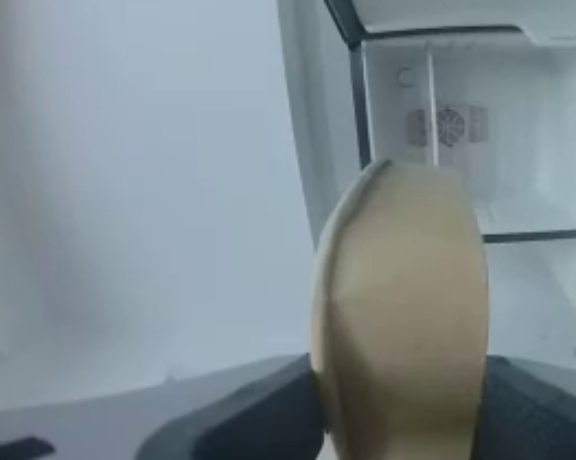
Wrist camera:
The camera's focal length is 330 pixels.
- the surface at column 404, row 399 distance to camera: 0.085 m
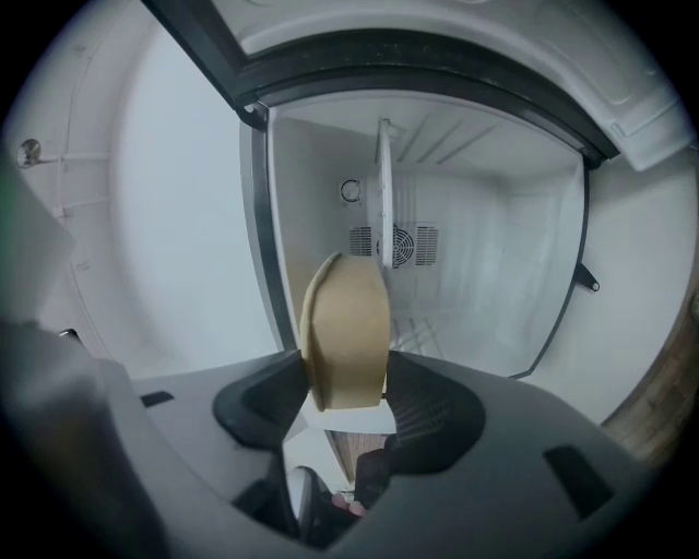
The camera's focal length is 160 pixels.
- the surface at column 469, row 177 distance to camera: 0.277 m
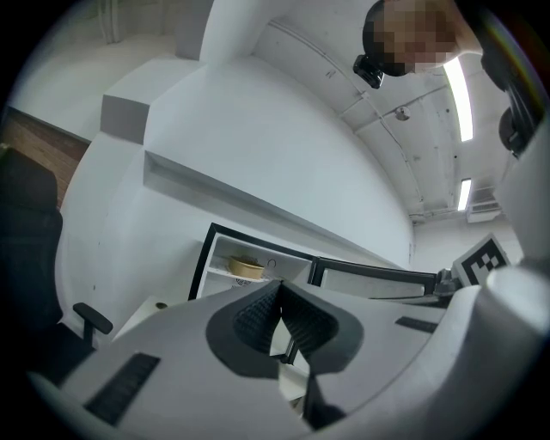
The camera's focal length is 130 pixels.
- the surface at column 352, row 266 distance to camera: 0.401 m
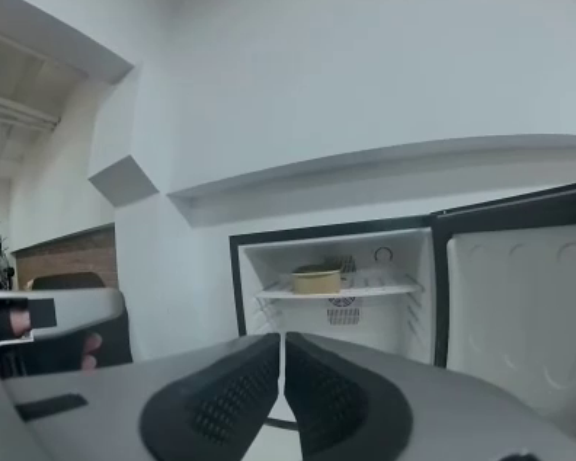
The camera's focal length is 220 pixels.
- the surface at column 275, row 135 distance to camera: 0.764 m
